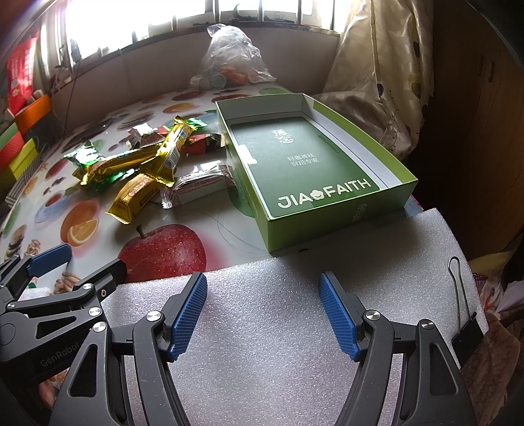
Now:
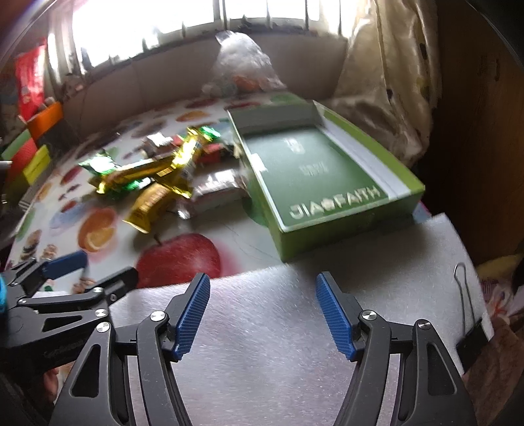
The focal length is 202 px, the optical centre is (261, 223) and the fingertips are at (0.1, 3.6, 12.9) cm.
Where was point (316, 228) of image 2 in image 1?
[305, 220]
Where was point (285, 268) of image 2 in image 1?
[273, 262]
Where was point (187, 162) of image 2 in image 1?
[172, 151]
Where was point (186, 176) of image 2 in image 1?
[170, 165]
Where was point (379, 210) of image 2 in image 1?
[370, 202]
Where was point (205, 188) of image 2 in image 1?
[189, 177]
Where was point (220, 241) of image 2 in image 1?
[205, 232]
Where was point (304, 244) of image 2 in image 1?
[293, 236]
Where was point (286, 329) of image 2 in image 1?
[276, 326]
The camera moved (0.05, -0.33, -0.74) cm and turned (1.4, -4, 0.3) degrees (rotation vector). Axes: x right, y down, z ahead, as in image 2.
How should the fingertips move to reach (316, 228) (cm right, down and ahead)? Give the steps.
In image 1: (305, 220)
Lens distortion: small
Without the rotation = (305, 220) rotated by (-1.4, 4, -0.3) degrees = (320, 225)
Disparity in x = 320 - 316 = 4 px, too small to triangulate
Depth: about 12.9 cm
Right of the camera = (x - centre x) * depth / focal length = (316 - 261) * 12.9 / 202 = 3.5 cm
Down from the camera = (y - centre y) * depth / focal length = (228 - 223) * 12.9 / 202 = 0.3 cm
From the fingertips = (right, down, depth) - fingertips = (3.5, 0.3, 12.9) - (0.1, 3.6, 12.9) = (3.4, -3.3, 0.0) cm
If I closed now, would that point be between the fingertips? no
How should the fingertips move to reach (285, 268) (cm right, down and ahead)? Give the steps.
In image 1: (273, 262)
Lens distortion: small
Without the rotation = (273, 262) rotated by (-1.4, 4, -0.3) degrees = (288, 267)
Disparity in x = 288 - 285 = 3 px, too small to triangulate
Depth: about 14.1 cm
Right of the camera: about 1.7 cm
Down from the camera: about 3.3 cm
From the fingertips = (right, down, depth) - fingertips = (1.7, 3.3, 14.1) - (0.1, 3.6, 12.9) = (1.6, -0.3, 1.2) cm
If I closed now, would that point be between the fingertips? maybe
